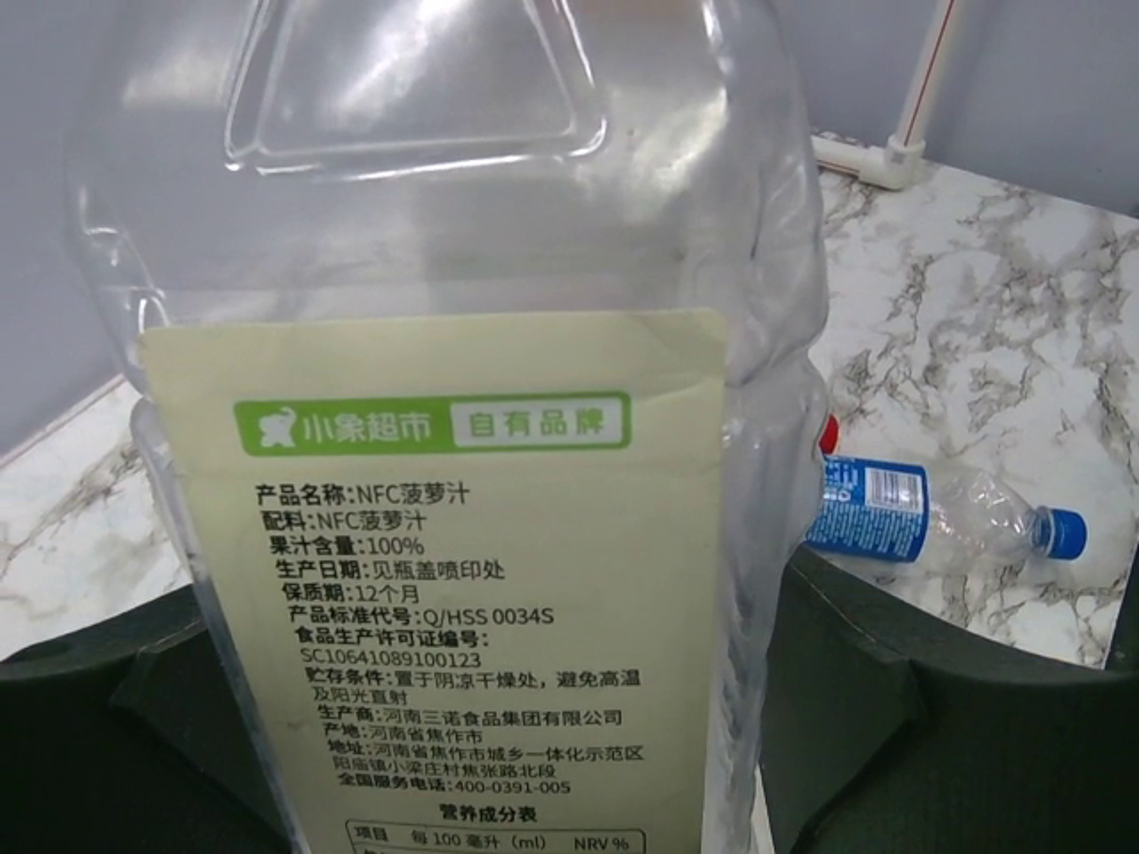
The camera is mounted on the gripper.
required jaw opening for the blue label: 60 mm
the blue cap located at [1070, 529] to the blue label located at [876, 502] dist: 116 mm
